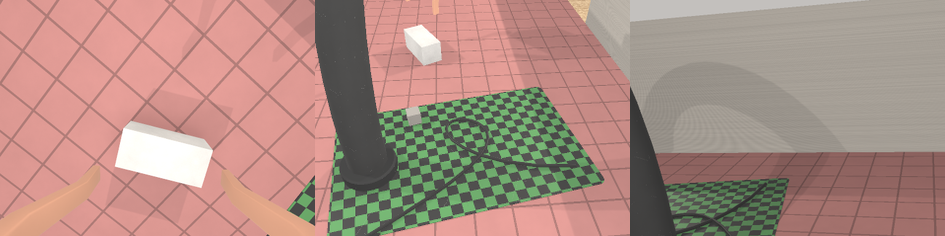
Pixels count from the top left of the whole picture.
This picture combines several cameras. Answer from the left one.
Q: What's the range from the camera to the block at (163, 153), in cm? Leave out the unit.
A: 21.8
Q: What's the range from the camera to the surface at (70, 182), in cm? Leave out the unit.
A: 28.1
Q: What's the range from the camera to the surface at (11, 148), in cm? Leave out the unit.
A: 27.5
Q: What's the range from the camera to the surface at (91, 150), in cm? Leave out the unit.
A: 27.2
